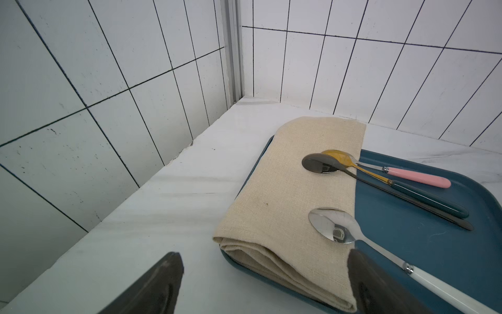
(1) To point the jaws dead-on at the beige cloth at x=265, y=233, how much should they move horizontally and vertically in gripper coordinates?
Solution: 0.8 cm right; 5.4 cm down.
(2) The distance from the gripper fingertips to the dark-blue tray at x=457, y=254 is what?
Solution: Around 23.9 cm.
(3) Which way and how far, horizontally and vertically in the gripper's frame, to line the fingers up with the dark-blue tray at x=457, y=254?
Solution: 21.5 cm right; 8.5 cm down.
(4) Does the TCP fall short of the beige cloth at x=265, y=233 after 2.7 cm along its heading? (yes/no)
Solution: Yes.
